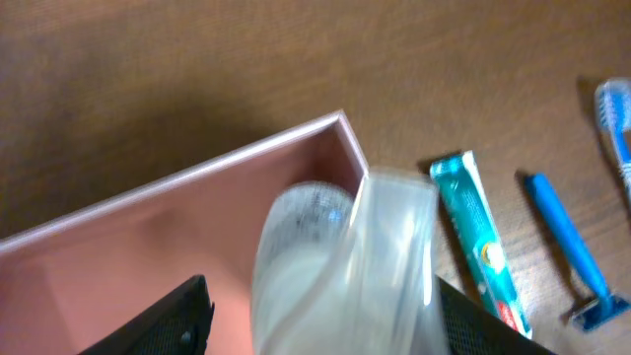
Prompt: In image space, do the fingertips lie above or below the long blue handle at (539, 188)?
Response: below

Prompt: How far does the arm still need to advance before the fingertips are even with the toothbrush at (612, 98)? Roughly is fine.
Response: 18 cm

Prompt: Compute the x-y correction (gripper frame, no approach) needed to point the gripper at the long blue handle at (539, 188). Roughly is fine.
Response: right: 16 cm / down: 4 cm

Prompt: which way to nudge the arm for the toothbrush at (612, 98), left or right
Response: right

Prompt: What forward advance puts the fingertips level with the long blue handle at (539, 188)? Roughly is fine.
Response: 13 cm

